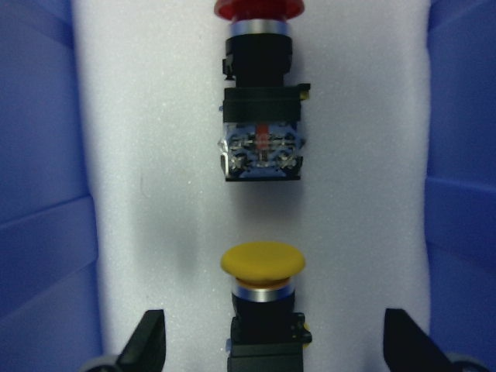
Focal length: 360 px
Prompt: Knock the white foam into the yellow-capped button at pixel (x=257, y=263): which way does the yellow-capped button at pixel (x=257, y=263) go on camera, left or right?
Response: right

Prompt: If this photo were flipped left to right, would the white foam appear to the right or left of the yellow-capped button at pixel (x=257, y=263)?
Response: right

